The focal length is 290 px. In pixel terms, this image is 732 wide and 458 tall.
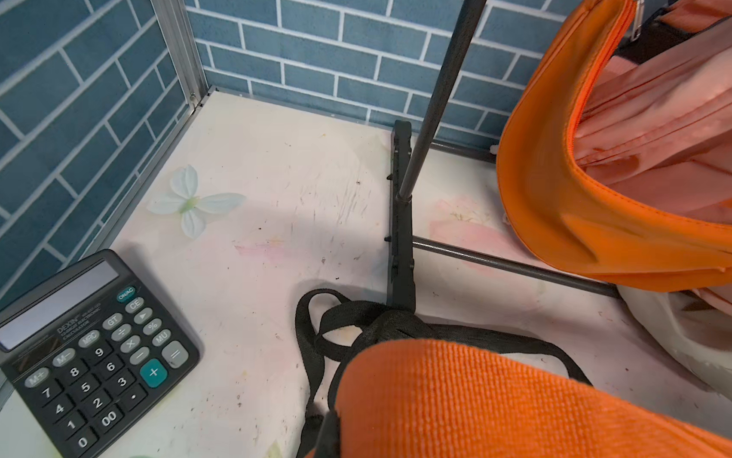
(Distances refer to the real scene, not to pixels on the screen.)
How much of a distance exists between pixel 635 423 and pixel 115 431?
322 mm

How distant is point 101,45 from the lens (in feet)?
1.12

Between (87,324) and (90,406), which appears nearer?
(90,406)

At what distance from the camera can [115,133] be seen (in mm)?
374

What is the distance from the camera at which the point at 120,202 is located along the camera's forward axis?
1.306ft

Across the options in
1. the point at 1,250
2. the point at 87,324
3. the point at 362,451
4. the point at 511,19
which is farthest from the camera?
the point at 511,19

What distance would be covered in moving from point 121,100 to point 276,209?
0.25 m

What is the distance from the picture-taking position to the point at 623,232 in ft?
0.83

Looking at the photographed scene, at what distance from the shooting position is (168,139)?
0.45m

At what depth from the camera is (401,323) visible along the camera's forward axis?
0.30 metres

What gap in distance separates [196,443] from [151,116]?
432 mm

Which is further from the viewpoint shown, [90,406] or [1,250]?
[1,250]

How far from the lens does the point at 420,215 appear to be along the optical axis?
0.41 meters

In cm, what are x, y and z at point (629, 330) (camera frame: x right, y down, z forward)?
(32.5, 11.9, 37.8)

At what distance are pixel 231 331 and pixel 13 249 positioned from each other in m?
0.24

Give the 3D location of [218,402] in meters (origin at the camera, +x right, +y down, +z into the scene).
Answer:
(-0.137, 0.150, 0.247)

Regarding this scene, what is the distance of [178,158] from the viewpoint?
1.291ft
